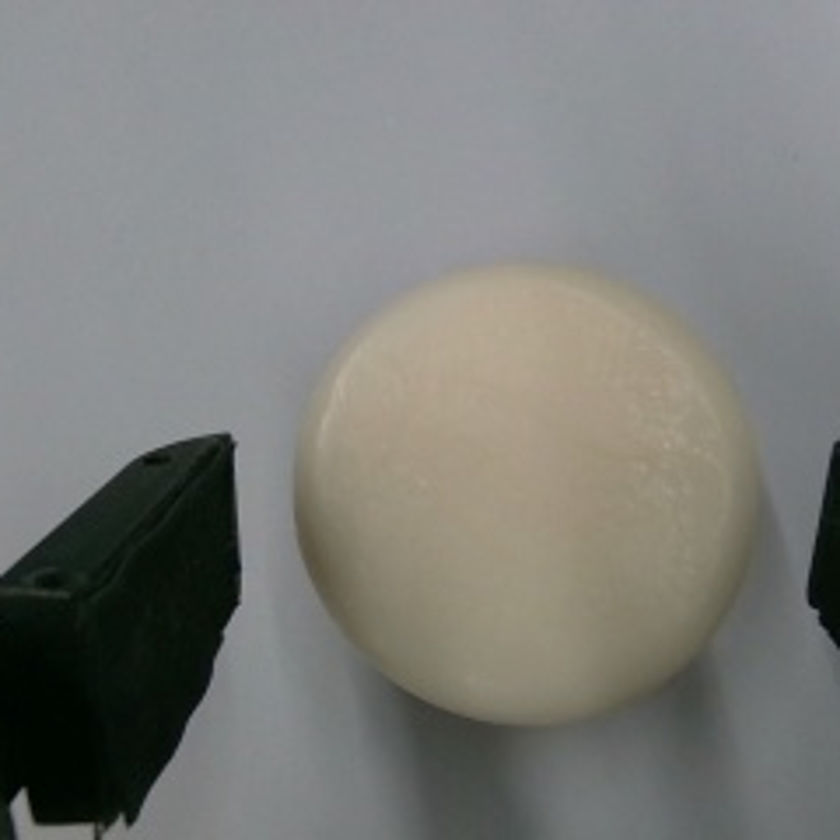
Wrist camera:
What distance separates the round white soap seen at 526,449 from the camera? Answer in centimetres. 10.5 centimetres.
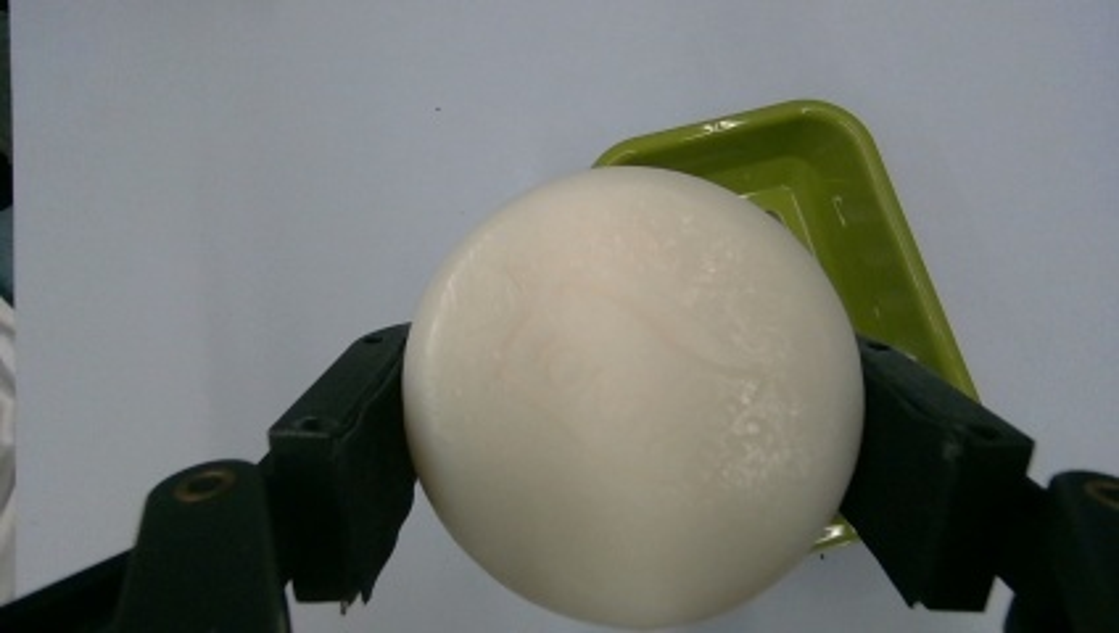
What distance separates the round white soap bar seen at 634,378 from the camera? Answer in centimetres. 7.1 centimetres.
